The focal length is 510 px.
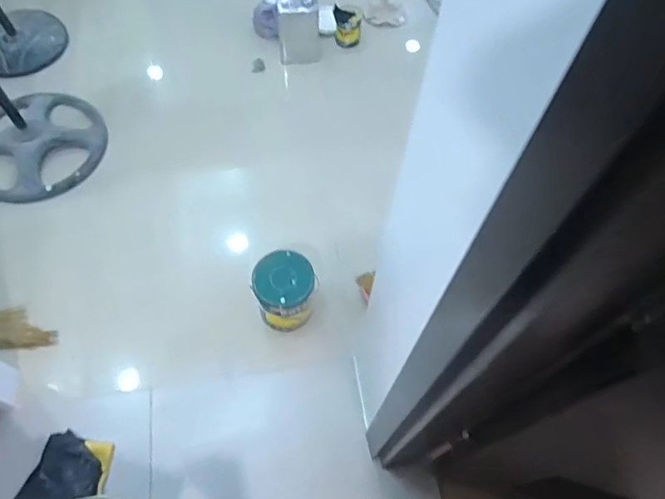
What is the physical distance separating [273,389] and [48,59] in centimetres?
157.7

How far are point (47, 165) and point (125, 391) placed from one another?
802 millimetres

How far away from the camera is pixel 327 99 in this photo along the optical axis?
7.869 ft

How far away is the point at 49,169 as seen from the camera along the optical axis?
1.681 m

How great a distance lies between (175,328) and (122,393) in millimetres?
230

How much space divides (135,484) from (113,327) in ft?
1.502

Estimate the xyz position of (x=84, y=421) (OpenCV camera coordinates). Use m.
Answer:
(-0.670, 0.464, 1.379)

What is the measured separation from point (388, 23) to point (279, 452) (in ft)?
5.644

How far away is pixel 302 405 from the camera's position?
1.423 m

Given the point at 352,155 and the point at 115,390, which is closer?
the point at 115,390

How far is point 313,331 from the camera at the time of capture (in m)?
1.511

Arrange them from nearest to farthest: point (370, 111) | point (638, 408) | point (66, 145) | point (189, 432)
point (638, 408)
point (189, 432)
point (66, 145)
point (370, 111)

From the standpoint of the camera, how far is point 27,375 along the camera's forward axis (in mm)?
1406

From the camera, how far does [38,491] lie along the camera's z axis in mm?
1253

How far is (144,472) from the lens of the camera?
1.295 meters

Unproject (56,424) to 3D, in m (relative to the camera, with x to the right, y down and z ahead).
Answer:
(-0.734, 0.466, 1.361)

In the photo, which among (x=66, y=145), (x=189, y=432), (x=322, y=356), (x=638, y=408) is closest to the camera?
(x=638, y=408)

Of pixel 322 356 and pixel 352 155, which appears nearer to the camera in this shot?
pixel 322 356

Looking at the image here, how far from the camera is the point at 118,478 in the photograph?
4.224 feet

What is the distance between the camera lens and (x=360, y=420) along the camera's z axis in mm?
1411

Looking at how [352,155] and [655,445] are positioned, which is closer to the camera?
[655,445]

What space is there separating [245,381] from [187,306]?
1.051 ft

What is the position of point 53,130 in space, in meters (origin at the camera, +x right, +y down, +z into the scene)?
(-0.929, -0.395, 1.702)
